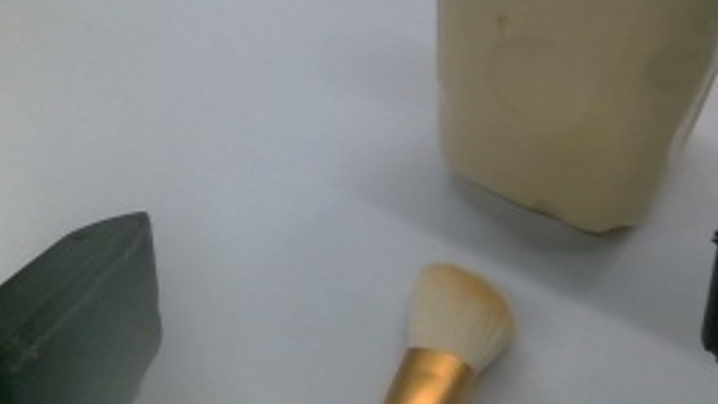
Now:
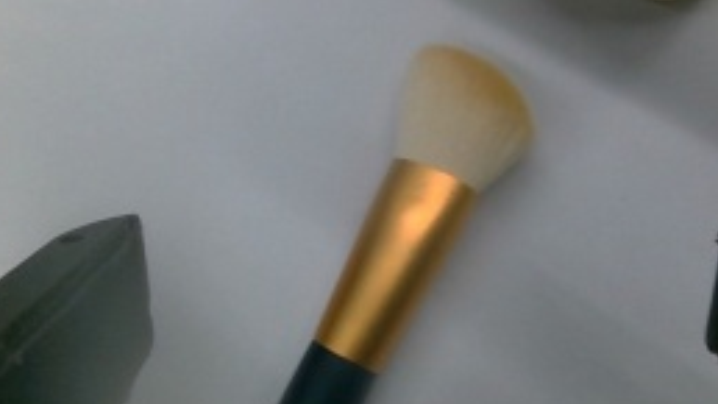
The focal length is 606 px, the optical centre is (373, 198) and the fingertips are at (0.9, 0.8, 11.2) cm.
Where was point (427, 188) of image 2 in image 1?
[437, 365]
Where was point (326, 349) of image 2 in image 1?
out of view
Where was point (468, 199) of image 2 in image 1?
[469, 376]
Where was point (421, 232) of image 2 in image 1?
[435, 401]
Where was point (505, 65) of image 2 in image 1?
[488, 280]
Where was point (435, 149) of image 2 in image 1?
[440, 337]
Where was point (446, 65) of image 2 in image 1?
[444, 275]
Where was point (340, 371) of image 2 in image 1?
out of view
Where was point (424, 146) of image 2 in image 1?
[431, 336]
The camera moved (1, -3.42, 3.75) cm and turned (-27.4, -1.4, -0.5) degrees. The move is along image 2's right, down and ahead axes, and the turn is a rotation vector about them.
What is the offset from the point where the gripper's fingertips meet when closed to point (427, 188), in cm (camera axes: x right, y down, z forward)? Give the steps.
Same point in image 1: (437, 365)
Lens distortion: small
With the camera's turn undone = (437, 365) rotated by (27.4, 1.4, 0.5) degrees = (451, 70)
Parallax in y = 70 - 188 = -118 px
Pixels from centre = 70 - 198 = -128 px
Depth = (focal length * move down - pixels from centre * move ahead) / parallax = (606 * (-3.42) - (-128) * 3.75) / (-118) = (-2072.52 - (-480)) / (-118) = -1592.52 / (-118) = 13.5 cm
Right of the camera = (x - centre x) * depth / focal length = (427 - 373) * 13.5 / 606 = 1.2 cm
Down from the camera = (y - centre y) * depth / focal length = (188 - 198) * 13.5 / 606 = -0.2 cm
From the fingertips = (right, down, depth) - fingertips = (1.2, -0.2, 13.5) - (0.9, 0.8, 11.2) = (0.3, -1.0, 2.3) cm
Between the fingers? no
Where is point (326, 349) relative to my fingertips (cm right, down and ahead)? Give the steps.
Same point in image 1: out of view, so can't triangulate
Depth ~ 13.3 cm
Right of the camera = (x - centre x) * depth / focal length = (326 - 373) * 13.3 / 606 = -1.0 cm
Down from the camera = (y - centre y) * depth / focal length = (349 - 198) * 13.3 / 606 = 3.3 cm
From the fingertips = (right, down, depth) - fingertips = (-1.0, 3.3, 13.3) - (0.9, 0.8, 11.2) = (-1.9, 2.5, 2.1) cm
Between the fingers? no
